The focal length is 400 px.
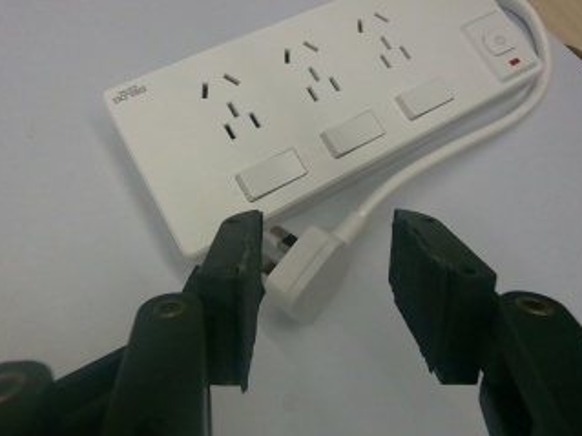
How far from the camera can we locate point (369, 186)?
20.3cm

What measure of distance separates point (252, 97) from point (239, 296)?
12.8 centimetres

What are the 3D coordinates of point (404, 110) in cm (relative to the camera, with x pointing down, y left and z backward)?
(-5.2, -5.4, -19.0)

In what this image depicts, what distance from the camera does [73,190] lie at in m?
0.18

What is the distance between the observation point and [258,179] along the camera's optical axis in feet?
0.56

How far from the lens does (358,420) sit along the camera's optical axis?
0.17 meters

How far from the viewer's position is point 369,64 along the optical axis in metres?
0.20

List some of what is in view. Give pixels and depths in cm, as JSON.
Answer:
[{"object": "white plug", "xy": [303, 272], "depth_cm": 15.4}, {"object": "power strip", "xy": [307, 101], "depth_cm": 18.5}]

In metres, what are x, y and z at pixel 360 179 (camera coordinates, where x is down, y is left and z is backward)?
(-0.019, -0.035, -0.198)

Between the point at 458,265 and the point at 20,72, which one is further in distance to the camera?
the point at 20,72

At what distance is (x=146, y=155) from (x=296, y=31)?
0.312 ft

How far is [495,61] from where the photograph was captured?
205 millimetres

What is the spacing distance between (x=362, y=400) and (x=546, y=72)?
0.706ft

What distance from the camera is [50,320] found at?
0.550 ft

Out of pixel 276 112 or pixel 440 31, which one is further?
pixel 440 31

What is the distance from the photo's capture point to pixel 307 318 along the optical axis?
0.558 ft

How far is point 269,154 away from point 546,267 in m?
0.16

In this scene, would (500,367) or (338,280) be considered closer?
(500,367)
